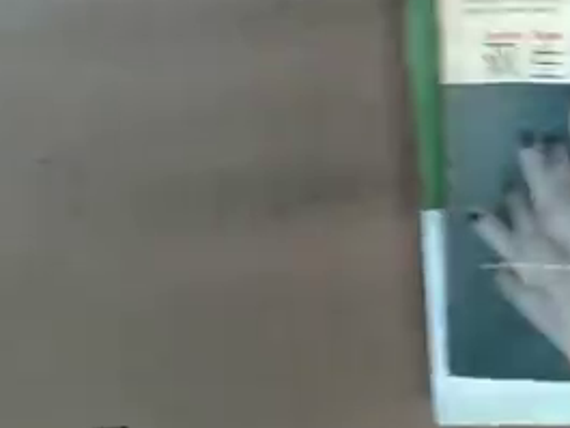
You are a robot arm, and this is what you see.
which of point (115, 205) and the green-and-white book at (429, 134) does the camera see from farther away point (115, 205)
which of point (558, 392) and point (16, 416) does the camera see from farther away point (16, 416)
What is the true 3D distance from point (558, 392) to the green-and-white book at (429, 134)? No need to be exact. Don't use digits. sixteen centimetres
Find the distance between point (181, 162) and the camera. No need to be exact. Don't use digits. fifty centimetres
